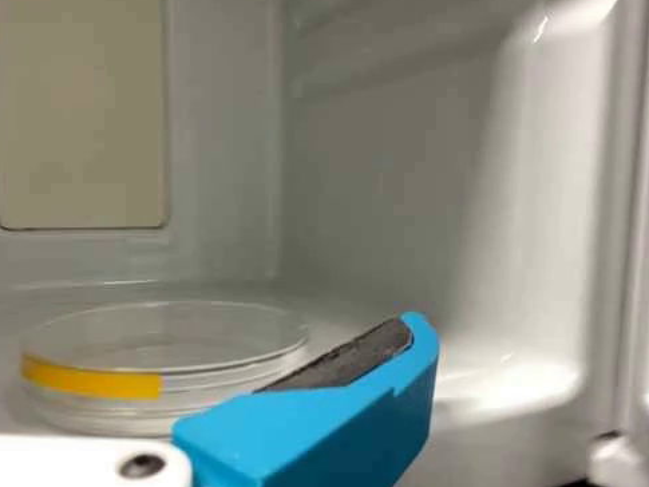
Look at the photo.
| camera-nearest of point (x=137, y=67) and point (x=466, y=47) | Point (x=466, y=47). |
| camera depth of point (x=276, y=206) | 0.407 m. |
| depth to point (x=533, y=281) | 0.227 m. |
